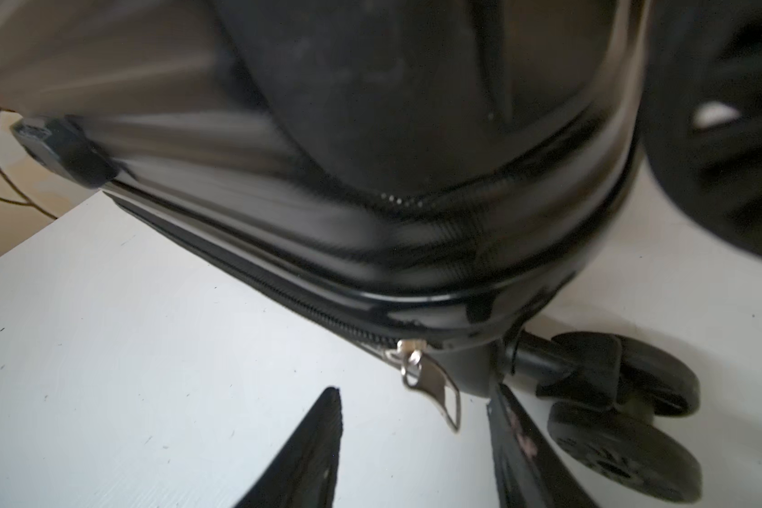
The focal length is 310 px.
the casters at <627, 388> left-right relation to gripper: Right.
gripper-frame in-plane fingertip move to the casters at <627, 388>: Right by 9.1 cm / down by 2.2 cm.
